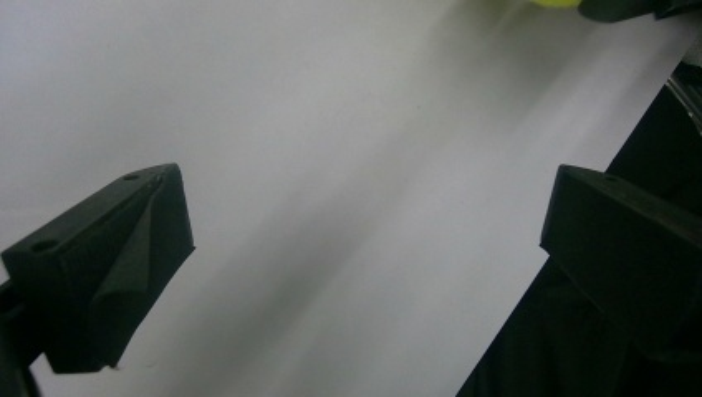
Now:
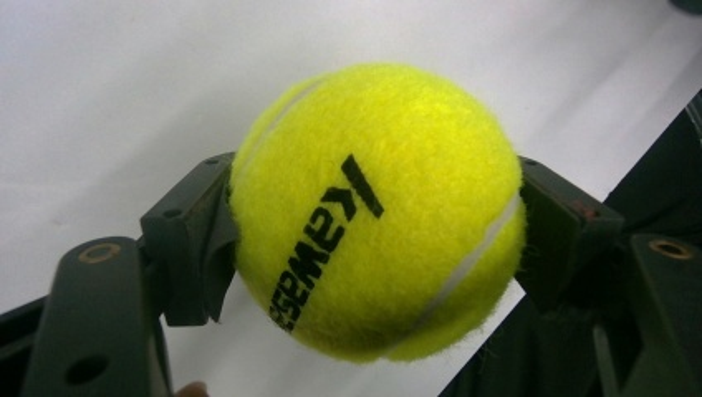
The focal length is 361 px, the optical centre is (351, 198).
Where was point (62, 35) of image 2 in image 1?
[41, 66]
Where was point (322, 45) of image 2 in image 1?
[291, 55]
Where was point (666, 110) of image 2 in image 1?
[646, 88]
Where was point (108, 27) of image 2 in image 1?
[85, 55]
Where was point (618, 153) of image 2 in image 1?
[604, 134]
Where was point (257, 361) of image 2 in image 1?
[253, 377]
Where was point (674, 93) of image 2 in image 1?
[651, 71]
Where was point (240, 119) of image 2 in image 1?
[218, 131]
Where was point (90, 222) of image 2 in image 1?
hidden
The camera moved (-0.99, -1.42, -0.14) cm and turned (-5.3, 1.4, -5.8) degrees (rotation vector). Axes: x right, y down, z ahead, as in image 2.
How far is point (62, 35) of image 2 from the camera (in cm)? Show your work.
Match in image 1: (41, 66)
Lens distortion: small
With the camera's turn undone = (41, 66) rotated by (5.3, -1.4, 5.8) degrees = (29, -11)
Parallax in y = -11 - 35 = -46 px
Pixels from centre = -11 - 198 = -209 px
Depth = (focal length * move down - pixels from centre * move ahead) / parallax = (361 * (-1.42) - (-209) * (-0.14)) / (-46) = (-512.62 - 29.26) / (-46) = -541.88 / (-46) = 11.8 cm
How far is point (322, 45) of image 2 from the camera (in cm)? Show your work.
Match in image 1: (291, 55)
Lens distortion: small
With the camera's turn undone = (291, 55) rotated by (5.3, -1.4, 5.8) degrees = (296, 8)
Parallax in y = 8 - 45 = -37 px
Pixels from centre = 8 - 198 = -190 px
Depth = (focal length * move down - pixels from centre * move ahead) / parallax = (361 * (-1.42) - (-190) * (-0.14)) / (-37) = (-512.62 - 26.6) / (-37) = -539.22 / (-37) = 14.6 cm
